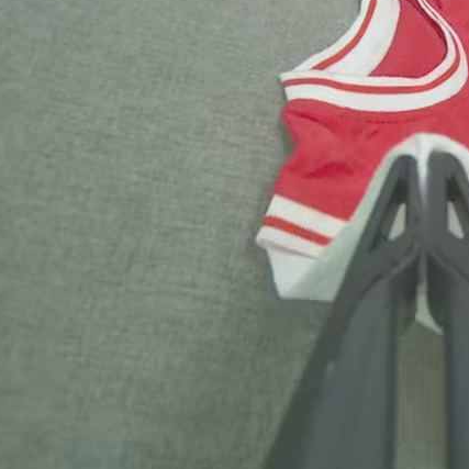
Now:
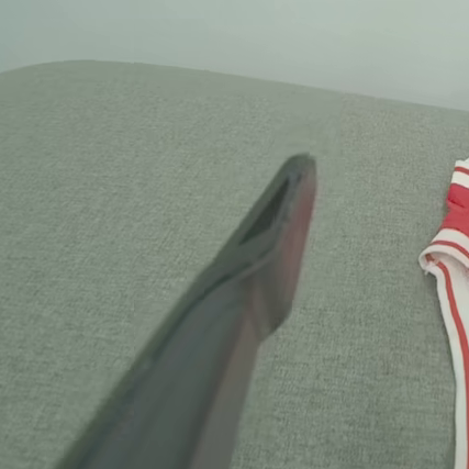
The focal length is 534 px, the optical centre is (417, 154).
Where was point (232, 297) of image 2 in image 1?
on the gripper
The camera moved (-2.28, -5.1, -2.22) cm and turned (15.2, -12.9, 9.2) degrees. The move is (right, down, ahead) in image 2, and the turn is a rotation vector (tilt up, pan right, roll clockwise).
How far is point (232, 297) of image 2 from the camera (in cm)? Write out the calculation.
In image 1: it moves with the camera, so can't triangulate
Estimated depth ≈ 7.6 cm
